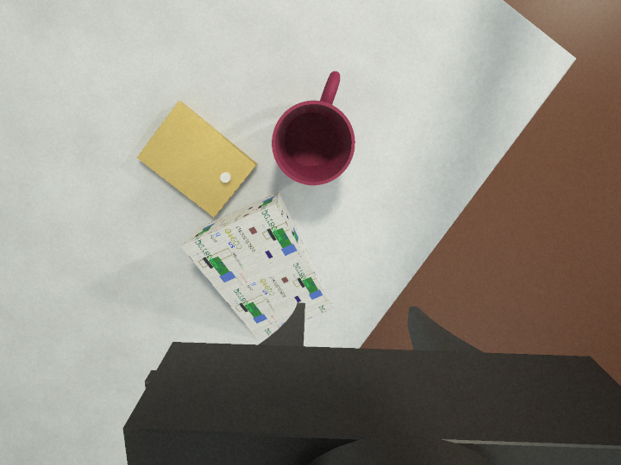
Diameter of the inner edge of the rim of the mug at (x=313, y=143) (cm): 7
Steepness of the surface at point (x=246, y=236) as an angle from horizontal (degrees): 26
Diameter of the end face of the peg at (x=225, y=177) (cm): 1
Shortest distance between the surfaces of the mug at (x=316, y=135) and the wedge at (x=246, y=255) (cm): 3
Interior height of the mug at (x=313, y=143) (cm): 8
